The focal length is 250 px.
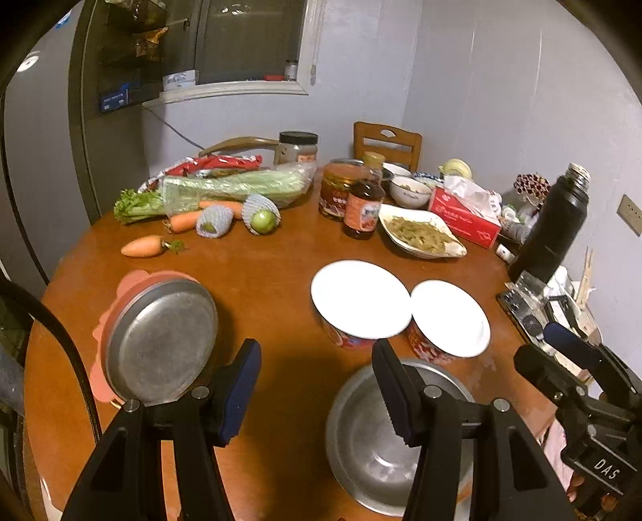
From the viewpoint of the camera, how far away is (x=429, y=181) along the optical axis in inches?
26.80

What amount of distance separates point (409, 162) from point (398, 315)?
128.2 centimetres

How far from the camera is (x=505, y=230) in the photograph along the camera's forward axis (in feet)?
1.71

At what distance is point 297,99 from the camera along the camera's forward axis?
1.08 meters

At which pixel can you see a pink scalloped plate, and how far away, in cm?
[133, 281], 22.7 cm

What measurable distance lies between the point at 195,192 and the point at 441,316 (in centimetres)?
43.6

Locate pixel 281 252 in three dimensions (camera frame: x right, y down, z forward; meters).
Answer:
(-0.058, -0.043, 0.381)

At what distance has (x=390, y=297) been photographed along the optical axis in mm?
269

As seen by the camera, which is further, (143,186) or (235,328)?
(143,186)

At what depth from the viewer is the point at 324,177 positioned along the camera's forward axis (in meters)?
0.45

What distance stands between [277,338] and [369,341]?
10.1 cm

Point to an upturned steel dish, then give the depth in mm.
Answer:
[161,341], 205 mm

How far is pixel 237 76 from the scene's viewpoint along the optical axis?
92.0 centimetres

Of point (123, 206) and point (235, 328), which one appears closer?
point (235, 328)

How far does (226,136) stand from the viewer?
113.0cm

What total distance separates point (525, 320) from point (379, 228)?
33.9cm

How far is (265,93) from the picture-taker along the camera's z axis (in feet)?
3.33

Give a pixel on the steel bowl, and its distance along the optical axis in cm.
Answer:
[373,449], 18.0 cm

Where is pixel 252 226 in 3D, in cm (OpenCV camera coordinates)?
(-10.8, -8.7, 38.5)

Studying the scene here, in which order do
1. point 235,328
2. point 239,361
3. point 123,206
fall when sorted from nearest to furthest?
point 239,361
point 235,328
point 123,206

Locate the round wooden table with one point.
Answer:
[273,281]
